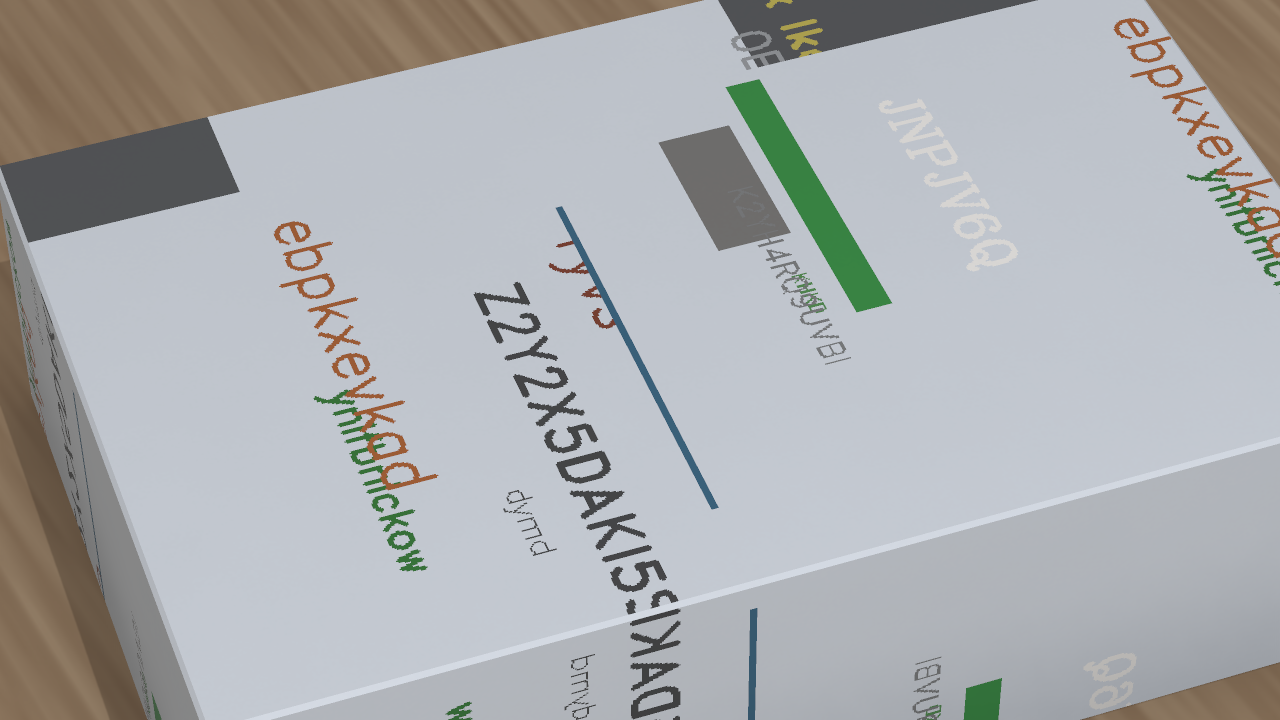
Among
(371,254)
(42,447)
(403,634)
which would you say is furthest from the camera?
(42,447)

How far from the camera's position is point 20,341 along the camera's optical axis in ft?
2.61

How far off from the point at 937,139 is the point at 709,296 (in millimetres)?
61

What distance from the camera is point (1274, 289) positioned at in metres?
0.71

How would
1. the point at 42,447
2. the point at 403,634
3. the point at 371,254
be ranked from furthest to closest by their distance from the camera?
the point at 42,447
the point at 371,254
the point at 403,634

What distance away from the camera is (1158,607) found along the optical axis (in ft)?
2.32

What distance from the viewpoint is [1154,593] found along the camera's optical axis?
704 mm

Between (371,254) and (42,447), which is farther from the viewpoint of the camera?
(42,447)

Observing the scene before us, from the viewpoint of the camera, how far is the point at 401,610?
2.164ft

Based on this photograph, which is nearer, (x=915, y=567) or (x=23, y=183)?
(x=915, y=567)

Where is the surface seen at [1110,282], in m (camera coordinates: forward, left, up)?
(0.716, -0.085, 0.014)

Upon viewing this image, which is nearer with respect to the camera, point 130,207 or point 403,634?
point 403,634

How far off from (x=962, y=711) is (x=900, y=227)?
0.295ft

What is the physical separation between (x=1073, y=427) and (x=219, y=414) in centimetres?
14.9

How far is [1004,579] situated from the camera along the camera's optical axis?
68.6cm

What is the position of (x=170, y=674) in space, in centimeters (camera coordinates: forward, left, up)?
(66.8, 7.9, -5.3)

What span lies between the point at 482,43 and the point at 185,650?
0.794ft

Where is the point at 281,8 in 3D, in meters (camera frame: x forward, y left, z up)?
(0.871, 0.079, 0.077)

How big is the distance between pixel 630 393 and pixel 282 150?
0.303 ft

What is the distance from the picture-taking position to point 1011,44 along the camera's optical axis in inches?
30.07

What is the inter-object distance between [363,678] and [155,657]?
0.170 feet

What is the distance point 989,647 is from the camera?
0.70 metres

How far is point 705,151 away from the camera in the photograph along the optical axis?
74.2 cm
